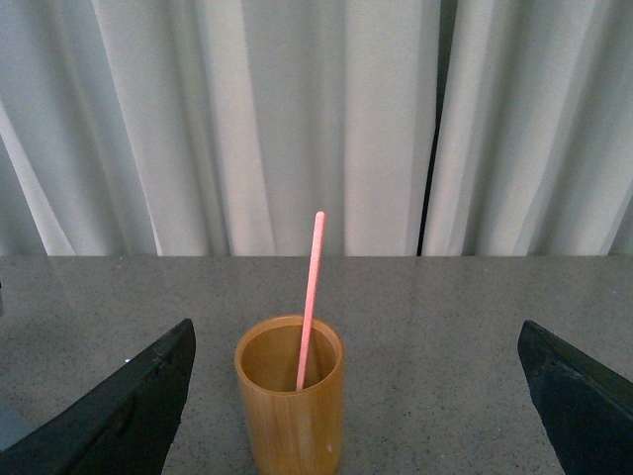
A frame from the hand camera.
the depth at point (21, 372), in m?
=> Approximately 0.453 meters.
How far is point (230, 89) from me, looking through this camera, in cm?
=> About 52.3 centimeters from the camera.
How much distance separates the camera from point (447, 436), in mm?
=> Close to 370 millimeters.
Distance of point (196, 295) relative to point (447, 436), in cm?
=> It's about 38.5 centimeters.
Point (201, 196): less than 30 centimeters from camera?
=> No.
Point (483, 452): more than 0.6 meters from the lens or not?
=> No.
